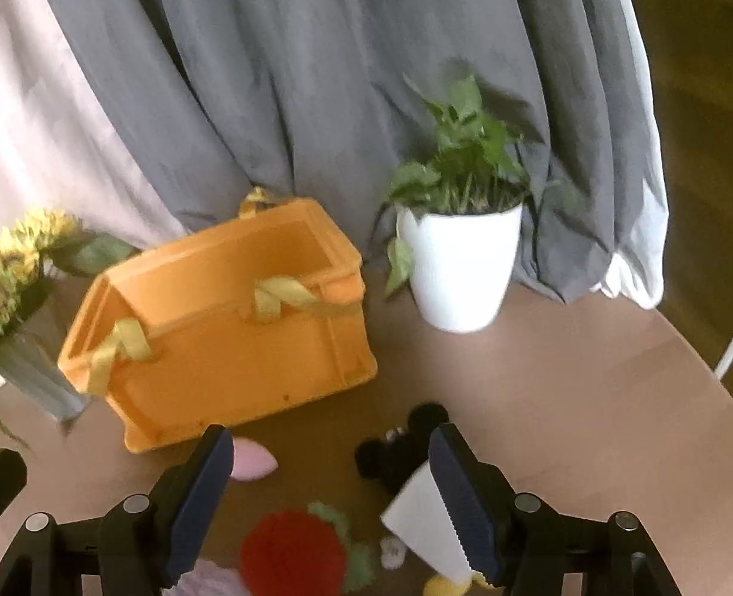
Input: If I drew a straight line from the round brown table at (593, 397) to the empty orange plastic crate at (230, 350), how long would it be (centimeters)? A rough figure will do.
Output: I get 36cm.
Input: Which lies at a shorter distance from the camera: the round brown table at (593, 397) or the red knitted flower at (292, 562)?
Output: The red knitted flower is closer.
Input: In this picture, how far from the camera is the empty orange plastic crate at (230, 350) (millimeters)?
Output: The depth is 298mm.
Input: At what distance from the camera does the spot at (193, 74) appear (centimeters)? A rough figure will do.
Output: It's 33cm away.
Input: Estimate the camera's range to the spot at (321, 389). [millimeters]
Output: Estimated at 358mm.
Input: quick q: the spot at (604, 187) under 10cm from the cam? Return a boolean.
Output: False
